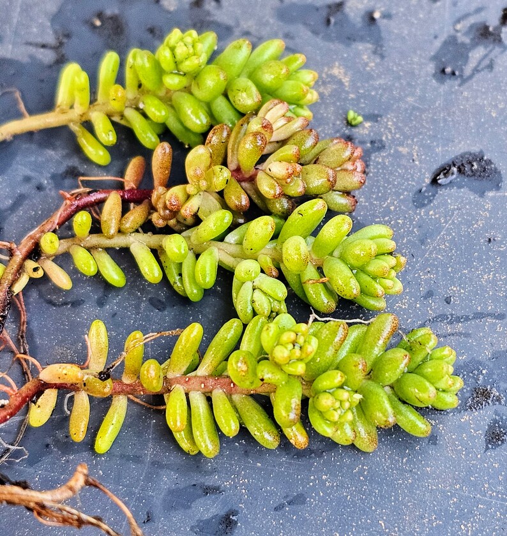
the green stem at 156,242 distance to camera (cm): 16.9
